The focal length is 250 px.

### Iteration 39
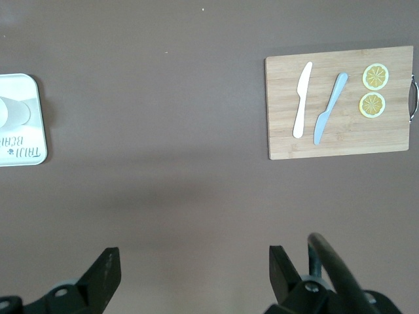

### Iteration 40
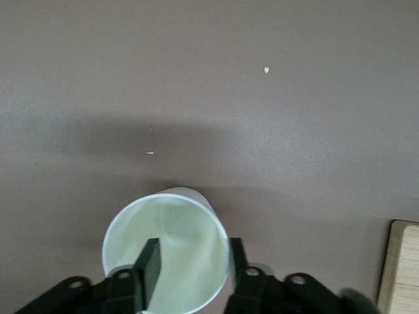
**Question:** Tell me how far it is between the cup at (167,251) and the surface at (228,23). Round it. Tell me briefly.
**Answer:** Straight line: 20 centimetres.

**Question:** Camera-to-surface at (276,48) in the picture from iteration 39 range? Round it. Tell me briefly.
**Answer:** Maybe 58 centimetres.

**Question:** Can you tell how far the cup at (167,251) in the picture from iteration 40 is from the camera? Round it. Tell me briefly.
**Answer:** Maybe 21 centimetres.

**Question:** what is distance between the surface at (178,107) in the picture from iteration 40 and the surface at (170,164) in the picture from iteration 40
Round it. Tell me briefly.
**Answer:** 5 centimetres

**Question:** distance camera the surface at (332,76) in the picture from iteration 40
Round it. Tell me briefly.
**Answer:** Approximately 22 centimetres.

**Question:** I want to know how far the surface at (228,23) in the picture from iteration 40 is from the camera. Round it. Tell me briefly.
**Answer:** About 22 centimetres from the camera.

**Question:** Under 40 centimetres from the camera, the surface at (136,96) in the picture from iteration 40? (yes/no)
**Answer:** yes

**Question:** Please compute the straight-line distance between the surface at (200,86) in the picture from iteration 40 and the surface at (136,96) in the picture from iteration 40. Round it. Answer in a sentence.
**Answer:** It comes to 6 centimetres.

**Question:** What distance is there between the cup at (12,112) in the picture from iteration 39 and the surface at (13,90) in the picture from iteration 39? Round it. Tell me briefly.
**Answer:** 9 centimetres

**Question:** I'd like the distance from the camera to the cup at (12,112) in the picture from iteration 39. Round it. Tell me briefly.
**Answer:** Approximately 55 centimetres.

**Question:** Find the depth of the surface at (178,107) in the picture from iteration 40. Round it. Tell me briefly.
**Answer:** Close to 22 centimetres.

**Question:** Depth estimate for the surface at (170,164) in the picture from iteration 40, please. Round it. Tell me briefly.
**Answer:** Looks like 22 centimetres.

